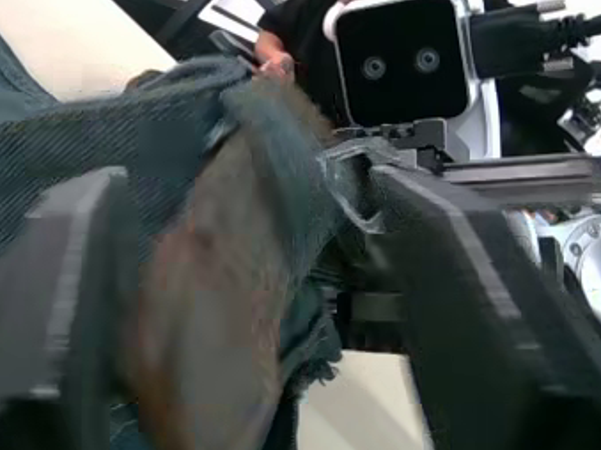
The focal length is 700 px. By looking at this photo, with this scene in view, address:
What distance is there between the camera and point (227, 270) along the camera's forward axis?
0.368ft

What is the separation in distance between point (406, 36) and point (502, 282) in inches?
6.73

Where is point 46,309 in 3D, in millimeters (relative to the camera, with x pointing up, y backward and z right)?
(-8, -66, -24)

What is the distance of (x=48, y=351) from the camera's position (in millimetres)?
62

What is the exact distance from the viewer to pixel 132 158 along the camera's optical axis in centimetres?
12.7

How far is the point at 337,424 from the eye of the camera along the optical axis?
32.4 centimetres

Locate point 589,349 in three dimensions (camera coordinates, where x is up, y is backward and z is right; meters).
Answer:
(-0.011, -0.069, 0.026)

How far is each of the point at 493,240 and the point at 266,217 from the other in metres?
0.051

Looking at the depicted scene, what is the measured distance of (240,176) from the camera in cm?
12.2

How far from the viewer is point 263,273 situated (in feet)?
0.389

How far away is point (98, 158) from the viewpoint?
12.5 cm

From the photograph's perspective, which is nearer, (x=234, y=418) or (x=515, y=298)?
(x=515, y=298)

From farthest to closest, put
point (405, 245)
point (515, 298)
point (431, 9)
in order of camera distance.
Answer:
1. point (431, 9)
2. point (405, 245)
3. point (515, 298)

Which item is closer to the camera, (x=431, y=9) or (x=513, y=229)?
(x=513, y=229)

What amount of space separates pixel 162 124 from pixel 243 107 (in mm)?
16

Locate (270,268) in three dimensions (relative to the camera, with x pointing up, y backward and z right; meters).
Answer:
(-0.007, -0.121, -0.005)

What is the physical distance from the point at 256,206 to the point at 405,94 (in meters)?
0.125

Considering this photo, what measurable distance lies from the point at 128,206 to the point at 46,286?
30mm

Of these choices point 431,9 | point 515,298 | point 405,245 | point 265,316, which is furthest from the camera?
point 431,9

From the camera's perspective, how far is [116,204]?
0.087 m

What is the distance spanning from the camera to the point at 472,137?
233 mm

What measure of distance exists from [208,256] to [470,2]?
163 mm
